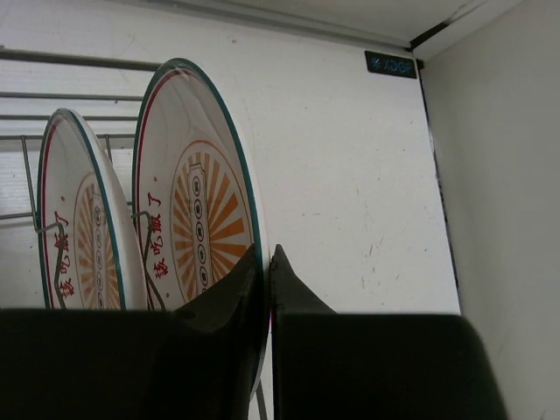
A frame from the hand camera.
Looking through the camera, the point at (278, 164) is about 15.9 inches away.
The depth of the point at (101, 143) is 12.3 inches.
In this image, the depth of the point at (391, 17) is roughly 19.2 inches.
The distance from the camera to the point at (466, 311) is 23.3 inches.
Looking through the camera, the point at (486, 312) is about 22.3 inches away.
The estimated depth of the point at (399, 28) from the camera is 20.5 inches.
